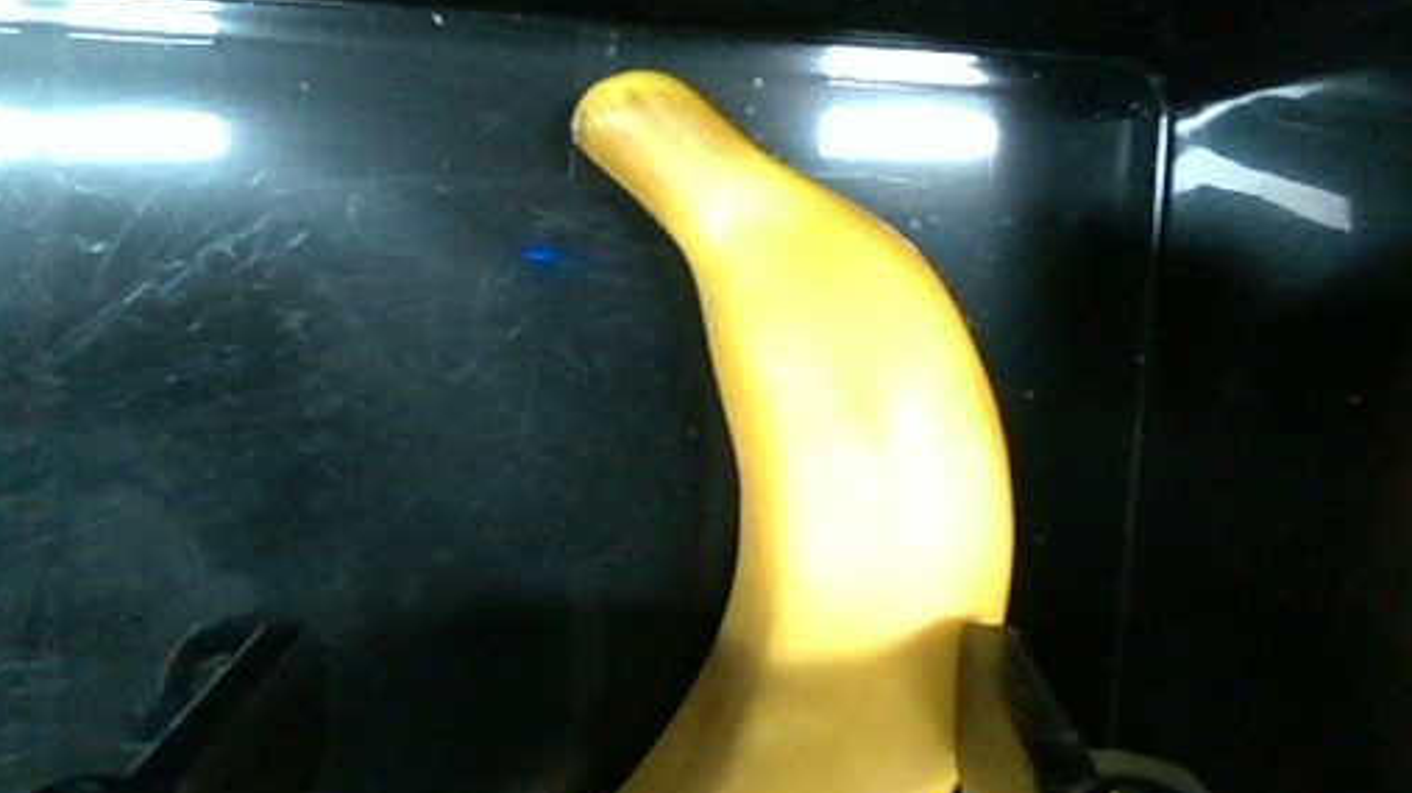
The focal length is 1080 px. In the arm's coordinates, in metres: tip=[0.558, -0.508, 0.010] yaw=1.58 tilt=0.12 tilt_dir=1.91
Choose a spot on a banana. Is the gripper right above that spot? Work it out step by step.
Banana: at (828, 674)
Where the gripper would land: (636, 663)
Offset right in the picture ≈ 0.026 m
Offset up in the picture ≈ 0.009 m
Picture right, in the arm's axes = (cos(yaw), sin(yaw)) = (cos(1.58), sin(1.58)) = (-0.009, 1.000)
Picture up, in the arm's axes = (-sin(yaw), cos(yaw)) = (-1.000, -0.009)
Move = offset right × picture right + offset up × picture up = 0.026 × (-0.009, 1.000) + 0.009 × (-1.000, -0.009) = (-0.009, 0.026) m
Goal = tip + move = (0.558, -0.508) + (-0.009, 0.026) = (0.549, -0.482) m
Distance to move = √((-0.009)² + 0.026²) = 0.028 m
Lined up (within 0.02 m)? 0.028 ≥ 0.02, so no
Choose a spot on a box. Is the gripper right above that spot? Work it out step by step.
Box: at (143, 335)
Where the gripper would land: (636, 663)
Offset right in the picture ≈ -0.074 m
Offset up in the picture ≈ 0.057 m
Picture right, in the arm's axes = (cos(yaw), sin(yaw)) = (cos(1.58), sin(1.58)) = (-0.009, 1.000)
Picture up, in the arm's axes = (-sin(yaw), cos(yaw)) = (-1.000, -0.009)
Move = offset right × picture right + offset up × picture up = -0.074 × (-0.009, 1.000) + 0.057 × (-1.000, -0.009) = (-0.056, -0.075) m
Goal = tip + move = (0.558, -0.508) + (-0.056, -0.075) = (0.502, -0.583) m
Distance to move = √((-0.056)² + (-0.075)²) = 0.094 m
Lined up (within 0.02 m)? 0.094 ≥ 0.02, so no
